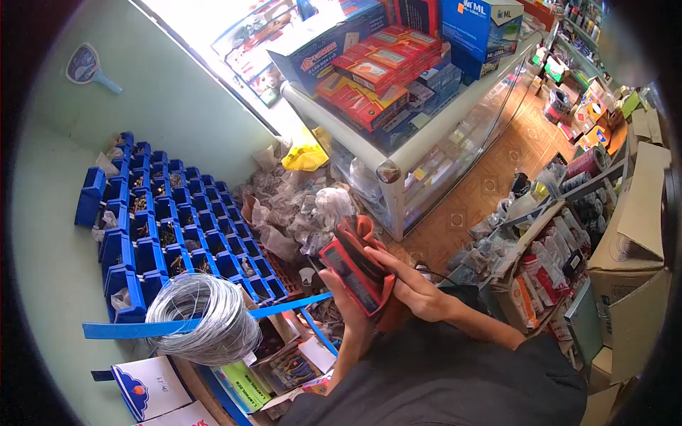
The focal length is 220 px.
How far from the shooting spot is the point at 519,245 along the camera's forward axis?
0.54 m

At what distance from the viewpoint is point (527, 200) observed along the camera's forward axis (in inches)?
35.91

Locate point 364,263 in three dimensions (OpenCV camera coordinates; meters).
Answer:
(0.025, 0.060, 0.275)

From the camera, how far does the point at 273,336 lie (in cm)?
75.0

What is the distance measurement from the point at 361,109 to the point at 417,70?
0.17m

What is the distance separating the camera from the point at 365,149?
14.66 inches

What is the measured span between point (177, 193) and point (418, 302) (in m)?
1.27

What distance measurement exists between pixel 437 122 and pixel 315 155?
3.934ft

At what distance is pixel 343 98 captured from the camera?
370mm

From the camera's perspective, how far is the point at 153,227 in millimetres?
625

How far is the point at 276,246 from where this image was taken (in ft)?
4.65

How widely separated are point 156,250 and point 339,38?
870 mm

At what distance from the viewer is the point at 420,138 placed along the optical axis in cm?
35.2

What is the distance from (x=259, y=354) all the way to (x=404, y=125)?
992mm

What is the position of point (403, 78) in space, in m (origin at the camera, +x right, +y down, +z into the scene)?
(0.111, -0.267, 0.348)

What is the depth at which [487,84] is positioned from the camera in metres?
0.35

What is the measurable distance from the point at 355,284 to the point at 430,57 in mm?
468

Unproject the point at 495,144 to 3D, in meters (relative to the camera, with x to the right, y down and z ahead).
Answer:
(1.209, -0.585, 1.372)
